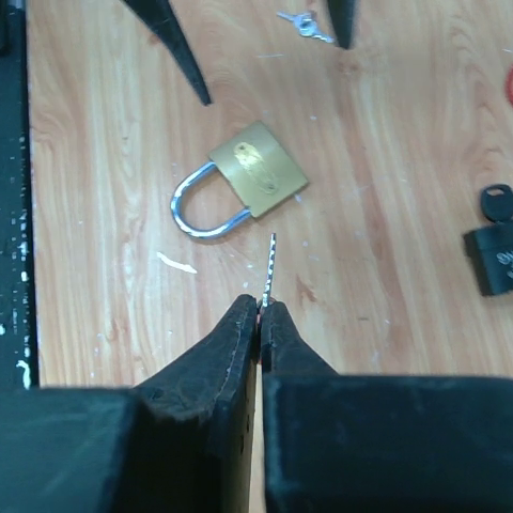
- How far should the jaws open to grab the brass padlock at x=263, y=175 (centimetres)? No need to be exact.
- Approx. 6 cm
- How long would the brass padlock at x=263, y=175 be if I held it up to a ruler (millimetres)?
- Approx. 100 mm
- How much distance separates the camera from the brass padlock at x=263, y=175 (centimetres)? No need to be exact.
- Approx. 35 cm
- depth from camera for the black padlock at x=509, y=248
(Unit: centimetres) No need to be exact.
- Approx. 32 cm
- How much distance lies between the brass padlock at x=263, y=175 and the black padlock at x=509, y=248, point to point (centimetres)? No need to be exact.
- Approx. 18 cm
